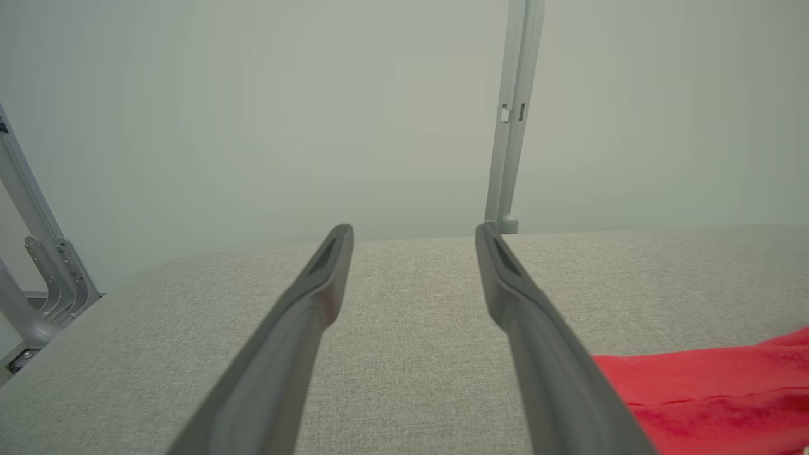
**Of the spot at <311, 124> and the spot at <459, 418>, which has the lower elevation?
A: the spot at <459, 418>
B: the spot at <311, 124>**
A: the spot at <459, 418>

